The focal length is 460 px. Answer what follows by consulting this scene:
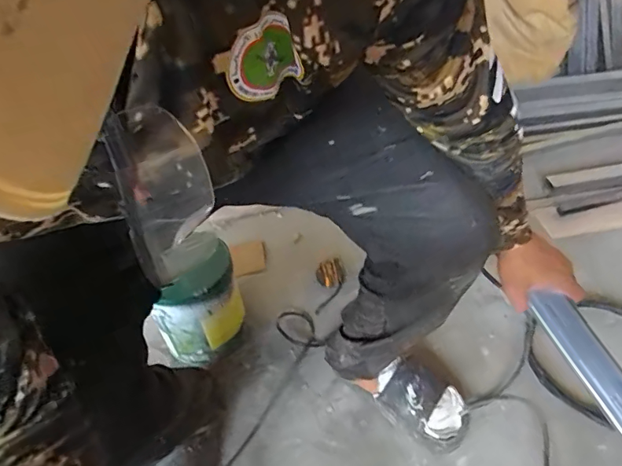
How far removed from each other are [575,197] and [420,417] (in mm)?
742

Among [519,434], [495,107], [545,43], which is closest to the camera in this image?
[495,107]

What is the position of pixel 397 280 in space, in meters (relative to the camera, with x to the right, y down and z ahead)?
(0.108, 0.060, 0.565)

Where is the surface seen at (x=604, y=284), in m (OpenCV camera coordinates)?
(0.638, 0.112, 0.950)

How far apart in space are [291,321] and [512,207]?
0.561m

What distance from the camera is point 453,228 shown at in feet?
1.556

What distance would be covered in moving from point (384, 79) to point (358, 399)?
63.8 centimetres

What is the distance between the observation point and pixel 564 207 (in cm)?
112.3

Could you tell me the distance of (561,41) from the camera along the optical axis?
126.5cm

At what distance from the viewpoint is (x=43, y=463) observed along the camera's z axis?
1.027ft

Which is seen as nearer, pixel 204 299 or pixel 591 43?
pixel 204 299

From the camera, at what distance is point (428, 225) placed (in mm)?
483

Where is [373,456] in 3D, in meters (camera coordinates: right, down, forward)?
(0.106, 0.376, 0.774)

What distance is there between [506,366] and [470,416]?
0.406ft

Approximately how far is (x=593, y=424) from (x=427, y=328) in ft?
1.221

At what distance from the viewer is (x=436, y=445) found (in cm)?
74.7

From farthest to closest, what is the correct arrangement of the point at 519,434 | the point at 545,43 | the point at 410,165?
1. the point at 545,43
2. the point at 519,434
3. the point at 410,165

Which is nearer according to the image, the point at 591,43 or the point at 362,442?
the point at 362,442

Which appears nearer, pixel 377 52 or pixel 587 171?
pixel 377 52

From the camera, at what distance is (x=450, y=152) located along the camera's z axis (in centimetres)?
48.5

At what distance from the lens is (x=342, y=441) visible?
0.801m

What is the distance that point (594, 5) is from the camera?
4.699 ft

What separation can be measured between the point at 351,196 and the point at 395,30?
0.735ft
